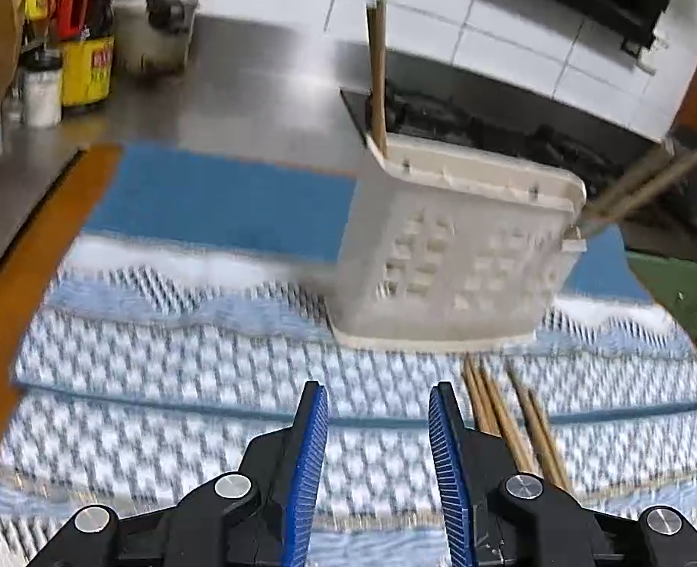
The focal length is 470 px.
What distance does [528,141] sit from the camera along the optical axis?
1.092 metres

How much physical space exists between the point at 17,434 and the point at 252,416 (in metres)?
0.152

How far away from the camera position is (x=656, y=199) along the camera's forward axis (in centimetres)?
106.4

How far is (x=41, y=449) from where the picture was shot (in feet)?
0.724

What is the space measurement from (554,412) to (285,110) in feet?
2.290

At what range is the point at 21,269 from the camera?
334 mm

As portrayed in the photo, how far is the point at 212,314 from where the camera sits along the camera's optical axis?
1.121ft

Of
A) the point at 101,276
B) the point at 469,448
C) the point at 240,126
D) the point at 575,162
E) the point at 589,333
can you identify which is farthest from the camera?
the point at 575,162

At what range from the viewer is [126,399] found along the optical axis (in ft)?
0.867

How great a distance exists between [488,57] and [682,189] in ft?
2.035

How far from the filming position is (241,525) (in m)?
0.071

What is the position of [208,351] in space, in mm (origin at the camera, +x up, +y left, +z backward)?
(-46, 97, -313)

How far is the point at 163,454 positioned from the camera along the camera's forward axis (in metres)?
0.246

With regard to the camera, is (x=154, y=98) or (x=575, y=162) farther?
(x=575, y=162)

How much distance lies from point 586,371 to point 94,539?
0.419m

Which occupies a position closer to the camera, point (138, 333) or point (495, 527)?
point (495, 527)

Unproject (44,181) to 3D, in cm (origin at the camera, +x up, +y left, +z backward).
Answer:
(11.5, 35.5, -45.8)

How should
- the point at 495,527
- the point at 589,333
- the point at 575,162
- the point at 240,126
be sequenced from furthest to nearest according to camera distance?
the point at 575,162, the point at 240,126, the point at 589,333, the point at 495,527

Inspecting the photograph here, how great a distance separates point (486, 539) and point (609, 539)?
0.075 ft

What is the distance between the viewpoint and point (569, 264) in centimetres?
36.0

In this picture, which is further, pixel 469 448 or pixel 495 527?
pixel 469 448

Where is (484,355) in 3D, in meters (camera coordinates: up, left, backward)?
(-0.060, -0.113, -0.380)

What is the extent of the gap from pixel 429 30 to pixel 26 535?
3.871ft
